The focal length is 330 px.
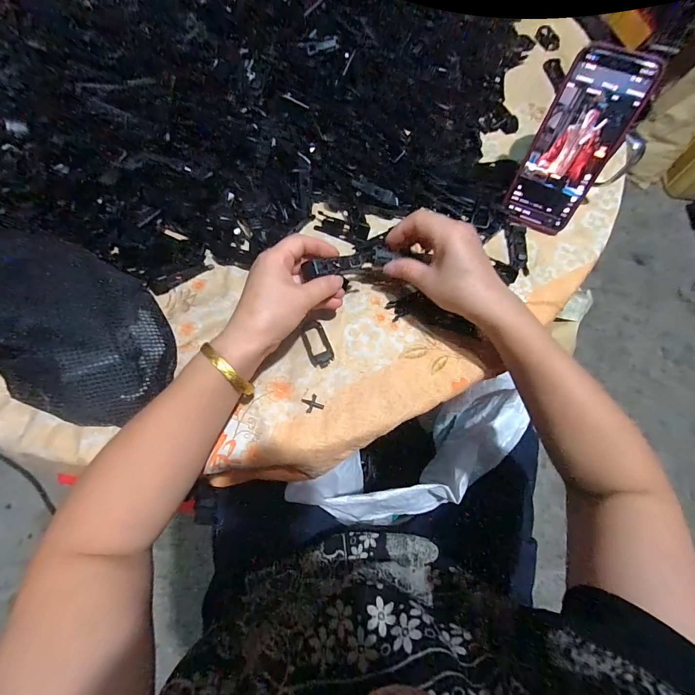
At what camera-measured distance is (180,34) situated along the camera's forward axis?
1.305ft

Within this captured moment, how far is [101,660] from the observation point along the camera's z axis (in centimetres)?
19.6

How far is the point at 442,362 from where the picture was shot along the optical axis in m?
0.340

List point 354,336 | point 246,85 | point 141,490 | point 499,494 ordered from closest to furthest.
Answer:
point 141,490 < point 354,336 < point 246,85 < point 499,494

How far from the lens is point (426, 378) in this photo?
1.102 feet

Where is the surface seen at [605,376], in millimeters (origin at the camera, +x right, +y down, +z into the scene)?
(871, 98, 1125)

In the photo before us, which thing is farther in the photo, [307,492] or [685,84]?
[685,84]

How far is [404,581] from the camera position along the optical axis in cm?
37.3

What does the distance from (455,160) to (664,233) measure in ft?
3.945

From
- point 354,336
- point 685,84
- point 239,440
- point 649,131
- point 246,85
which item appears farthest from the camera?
point 649,131

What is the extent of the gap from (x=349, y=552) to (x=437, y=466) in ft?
0.794

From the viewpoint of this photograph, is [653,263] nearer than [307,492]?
No

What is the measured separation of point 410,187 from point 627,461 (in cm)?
34.1

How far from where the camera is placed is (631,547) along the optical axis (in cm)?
25.5

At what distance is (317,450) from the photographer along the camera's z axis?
31.5 centimetres

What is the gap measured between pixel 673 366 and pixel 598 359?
0.631 feet

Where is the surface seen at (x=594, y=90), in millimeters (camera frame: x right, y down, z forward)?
(238, -248, 322)

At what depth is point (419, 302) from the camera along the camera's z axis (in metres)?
0.365

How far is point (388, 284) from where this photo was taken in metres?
0.376

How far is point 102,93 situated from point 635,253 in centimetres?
148.5

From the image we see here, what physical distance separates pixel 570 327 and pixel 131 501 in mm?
720

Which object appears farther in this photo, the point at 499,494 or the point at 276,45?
the point at 499,494

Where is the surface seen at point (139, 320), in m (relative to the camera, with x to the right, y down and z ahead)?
(-0.212, -0.028, 0.341)
